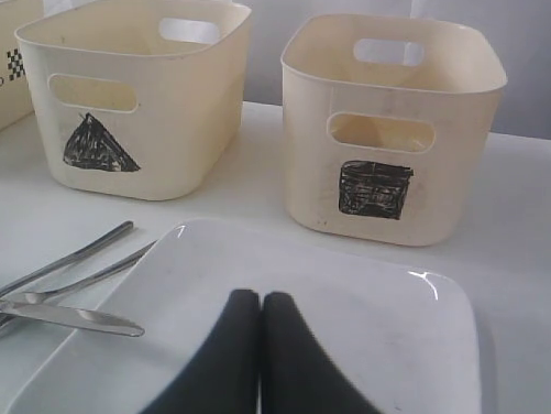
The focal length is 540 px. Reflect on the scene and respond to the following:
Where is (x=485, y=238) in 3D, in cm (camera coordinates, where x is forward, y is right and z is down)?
(47.2, 17.9, 2.6)

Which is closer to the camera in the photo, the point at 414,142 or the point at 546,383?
the point at 546,383

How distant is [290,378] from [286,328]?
1.7 centimetres

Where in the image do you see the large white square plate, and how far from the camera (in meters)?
(394, 359), 0.349 meters

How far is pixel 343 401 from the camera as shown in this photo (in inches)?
3.03

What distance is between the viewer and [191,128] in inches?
18.54

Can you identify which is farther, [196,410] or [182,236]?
[182,236]

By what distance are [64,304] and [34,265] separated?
0.057 m

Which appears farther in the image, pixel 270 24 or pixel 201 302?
pixel 270 24

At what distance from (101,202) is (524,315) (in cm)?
36.4

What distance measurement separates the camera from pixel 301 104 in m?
0.396

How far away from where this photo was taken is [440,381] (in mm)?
333

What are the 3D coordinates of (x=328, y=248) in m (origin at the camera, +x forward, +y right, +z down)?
(0.453, 0.044, 0.034)

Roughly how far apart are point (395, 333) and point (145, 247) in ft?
0.682

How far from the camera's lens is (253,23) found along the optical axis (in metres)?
0.687

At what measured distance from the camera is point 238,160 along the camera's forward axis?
23.26 inches

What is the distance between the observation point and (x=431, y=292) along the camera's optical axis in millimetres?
380

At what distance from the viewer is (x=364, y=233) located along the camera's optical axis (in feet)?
1.494
